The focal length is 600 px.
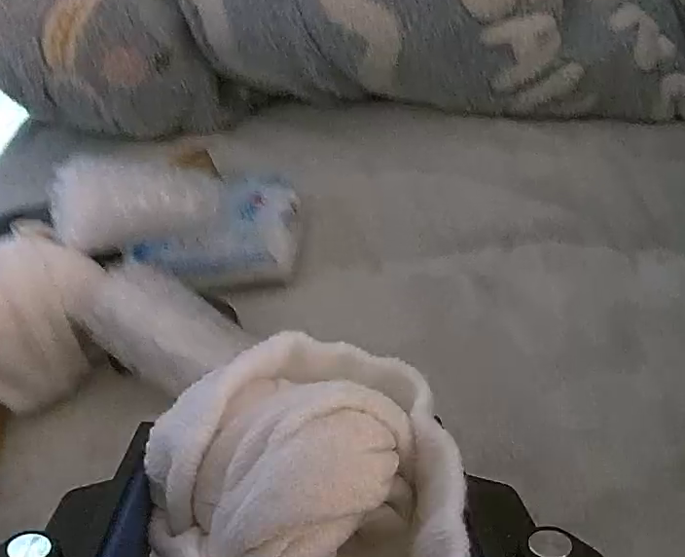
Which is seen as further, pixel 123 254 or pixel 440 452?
pixel 123 254

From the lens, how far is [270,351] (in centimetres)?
10.2

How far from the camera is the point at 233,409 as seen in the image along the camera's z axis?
9.7 cm

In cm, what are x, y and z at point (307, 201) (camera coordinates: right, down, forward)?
(-1.6, -3.6, 27.5)

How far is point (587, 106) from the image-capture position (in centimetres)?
28.0

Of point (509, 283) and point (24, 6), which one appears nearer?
point (509, 283)

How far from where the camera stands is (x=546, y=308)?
20.2 cm

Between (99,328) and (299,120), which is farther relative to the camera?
(299,120)

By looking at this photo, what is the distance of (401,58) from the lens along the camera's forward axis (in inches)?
10.82

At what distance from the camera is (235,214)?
244mm

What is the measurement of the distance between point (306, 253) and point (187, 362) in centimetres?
9.2

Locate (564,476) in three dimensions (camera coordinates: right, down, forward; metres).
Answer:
(0.064, 0.055, 0.155)

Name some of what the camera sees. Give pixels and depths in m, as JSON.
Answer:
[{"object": "knotted white cloth", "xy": [306, 477], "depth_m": 0.086}]

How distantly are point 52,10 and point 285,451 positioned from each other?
0.29 m

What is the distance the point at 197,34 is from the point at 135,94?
4.8 centimetres

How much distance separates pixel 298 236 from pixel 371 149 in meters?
0.08

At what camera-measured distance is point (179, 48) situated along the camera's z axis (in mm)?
301

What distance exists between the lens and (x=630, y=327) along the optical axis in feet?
0.62
